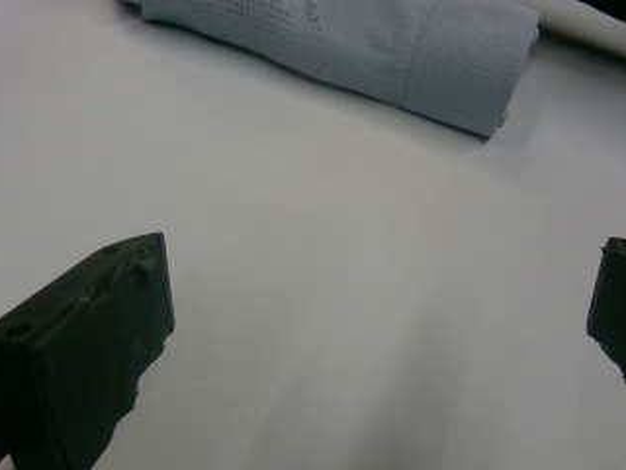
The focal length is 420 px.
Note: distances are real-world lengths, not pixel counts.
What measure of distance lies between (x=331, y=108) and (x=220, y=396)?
166 mm

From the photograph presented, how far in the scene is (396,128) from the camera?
0.23m

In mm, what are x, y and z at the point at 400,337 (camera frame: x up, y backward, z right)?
(-38, -154, 32)

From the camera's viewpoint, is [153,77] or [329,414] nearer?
[329,414]

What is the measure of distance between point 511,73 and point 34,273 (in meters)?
0.23

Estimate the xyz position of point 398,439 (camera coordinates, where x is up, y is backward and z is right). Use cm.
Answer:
(-6.4, -13.1, 2.7)

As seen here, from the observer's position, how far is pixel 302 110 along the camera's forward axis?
237mm

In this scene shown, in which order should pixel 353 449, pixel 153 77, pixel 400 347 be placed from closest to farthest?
1. pixel 353 449
2. pixel 400 347
3. pixel 153 77

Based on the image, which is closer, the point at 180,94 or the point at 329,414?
the point at 329,414

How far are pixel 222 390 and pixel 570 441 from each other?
0.379 ft

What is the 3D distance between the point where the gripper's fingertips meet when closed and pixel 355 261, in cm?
6.3

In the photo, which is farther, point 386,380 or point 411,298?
point 411,298

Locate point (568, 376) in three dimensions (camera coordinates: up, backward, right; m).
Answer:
(-0.052, -0.148, 0.093)

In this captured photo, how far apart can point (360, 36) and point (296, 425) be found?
0.660 feet

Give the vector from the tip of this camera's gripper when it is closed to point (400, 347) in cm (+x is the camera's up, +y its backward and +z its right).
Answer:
(-3.4, -4.0, 1.4)

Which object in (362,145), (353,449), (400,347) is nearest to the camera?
(353,449)

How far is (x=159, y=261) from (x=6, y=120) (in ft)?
0.58

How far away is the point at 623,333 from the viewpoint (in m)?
0.08

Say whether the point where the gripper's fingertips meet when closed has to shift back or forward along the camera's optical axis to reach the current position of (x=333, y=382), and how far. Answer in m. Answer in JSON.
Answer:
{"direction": "forward", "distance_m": 0.030}

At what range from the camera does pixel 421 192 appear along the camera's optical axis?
20.4 cm

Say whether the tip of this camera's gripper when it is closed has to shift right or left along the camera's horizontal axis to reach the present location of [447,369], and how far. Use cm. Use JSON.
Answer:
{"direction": "right", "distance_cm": 3.0}

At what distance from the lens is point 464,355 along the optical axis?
0.15m

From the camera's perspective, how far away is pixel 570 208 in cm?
20.7

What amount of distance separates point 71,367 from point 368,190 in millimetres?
156

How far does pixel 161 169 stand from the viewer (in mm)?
199

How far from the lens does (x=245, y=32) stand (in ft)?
0.84

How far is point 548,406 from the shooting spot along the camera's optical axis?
0.463ft
